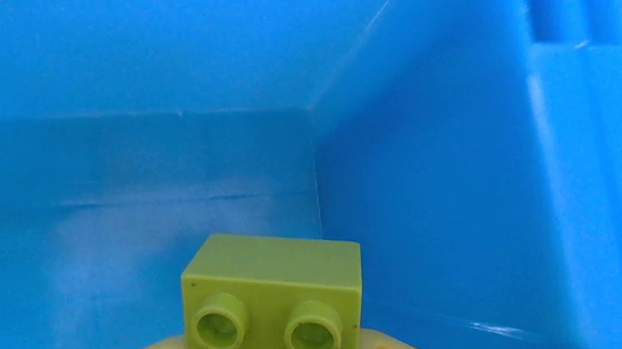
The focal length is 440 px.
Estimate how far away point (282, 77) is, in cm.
14.5
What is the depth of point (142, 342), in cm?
15.3
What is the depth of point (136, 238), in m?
0.158
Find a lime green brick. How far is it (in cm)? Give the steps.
Location: (274, 304)
Endpoints: (187, 348), (358, 348)
Span in pixels = 358 - 187 = 171 px
Actual span: about 3.0 cm
Distance = focal length * actual span / span in pixels = 440 * 3.0 / 171 = 7.7 cm
